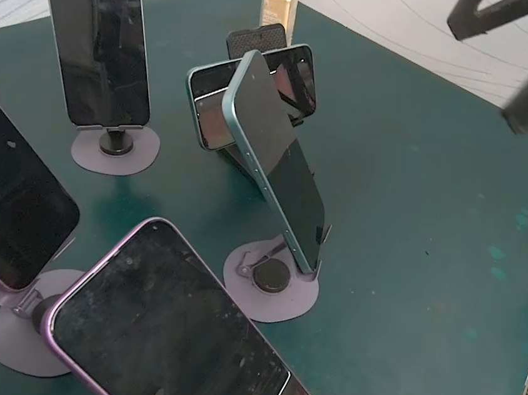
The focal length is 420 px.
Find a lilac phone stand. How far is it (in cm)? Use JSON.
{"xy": [268, 288], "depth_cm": 36.3}
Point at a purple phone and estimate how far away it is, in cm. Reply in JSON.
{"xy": [148, 327], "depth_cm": 18.3}
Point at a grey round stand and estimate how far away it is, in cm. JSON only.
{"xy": [19, 348], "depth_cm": 29.6}
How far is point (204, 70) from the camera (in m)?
0.369
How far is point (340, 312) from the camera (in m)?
0.370
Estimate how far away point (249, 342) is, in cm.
22.0
